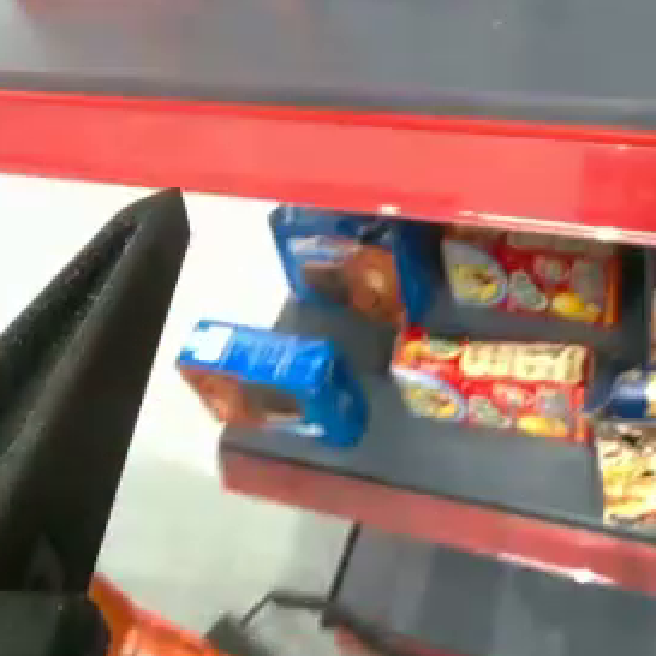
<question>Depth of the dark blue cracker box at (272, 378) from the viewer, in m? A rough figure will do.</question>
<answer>0.59</answer>
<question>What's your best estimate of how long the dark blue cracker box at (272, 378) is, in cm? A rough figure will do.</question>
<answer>15</answer>
